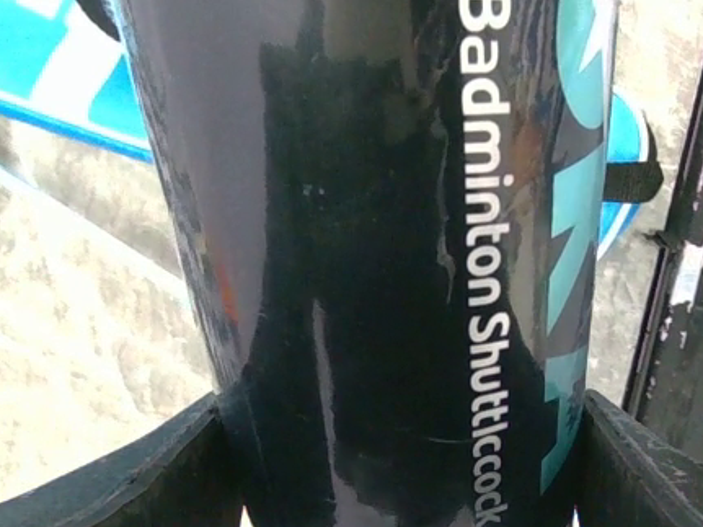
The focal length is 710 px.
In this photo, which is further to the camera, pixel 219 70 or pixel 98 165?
pixel 98 165

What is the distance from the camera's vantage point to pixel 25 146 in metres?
0.366

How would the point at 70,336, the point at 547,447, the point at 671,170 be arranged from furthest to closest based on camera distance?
the point at 70,336, the point at 671,170, the point at 547,447

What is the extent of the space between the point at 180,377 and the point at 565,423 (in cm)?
25.6

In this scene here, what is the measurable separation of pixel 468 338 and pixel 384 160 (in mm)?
26

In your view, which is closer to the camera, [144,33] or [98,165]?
[144,33]

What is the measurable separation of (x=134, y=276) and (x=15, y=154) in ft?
0.280

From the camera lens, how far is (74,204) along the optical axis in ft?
1.175

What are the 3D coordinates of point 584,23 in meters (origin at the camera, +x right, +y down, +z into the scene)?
(0.028, -0.029, 0.084)

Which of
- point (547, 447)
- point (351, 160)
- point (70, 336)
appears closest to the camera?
point (351, 160)

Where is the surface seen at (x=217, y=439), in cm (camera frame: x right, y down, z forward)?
(-2.2, 2.9, 11.9)

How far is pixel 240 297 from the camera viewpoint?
0.098 metres

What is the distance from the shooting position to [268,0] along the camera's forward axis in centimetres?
7.9

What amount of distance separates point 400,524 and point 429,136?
2.31 inches

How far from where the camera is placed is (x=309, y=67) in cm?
8.0

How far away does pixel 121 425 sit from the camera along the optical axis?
33.9 centimetres

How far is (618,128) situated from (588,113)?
0.229 m

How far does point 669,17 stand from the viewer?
1.060 ft

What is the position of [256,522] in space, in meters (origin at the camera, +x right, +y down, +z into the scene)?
(-0.017, 0.046, 0.124)

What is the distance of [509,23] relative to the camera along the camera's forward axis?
0.259 ft

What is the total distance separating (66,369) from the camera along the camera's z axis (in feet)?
1.138

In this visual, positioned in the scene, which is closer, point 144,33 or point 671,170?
point 144,33

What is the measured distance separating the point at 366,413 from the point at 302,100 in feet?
0.140
